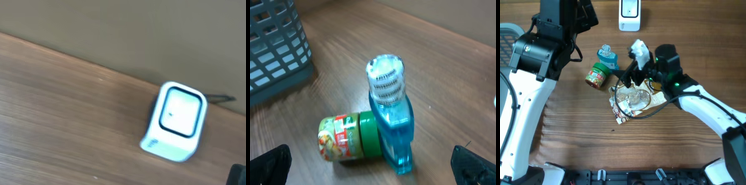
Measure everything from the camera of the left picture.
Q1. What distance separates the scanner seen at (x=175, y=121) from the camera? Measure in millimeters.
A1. 498 millimeters.

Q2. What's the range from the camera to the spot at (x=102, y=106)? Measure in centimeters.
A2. 55.0 centimeters.

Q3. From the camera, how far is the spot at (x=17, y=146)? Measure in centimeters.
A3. 46.3 centimeters.

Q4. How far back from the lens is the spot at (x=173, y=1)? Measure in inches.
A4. 17.4 inches.

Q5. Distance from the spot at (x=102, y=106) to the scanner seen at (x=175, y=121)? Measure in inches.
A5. 5.8 inches.

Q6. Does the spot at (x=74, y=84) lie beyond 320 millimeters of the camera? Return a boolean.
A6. True

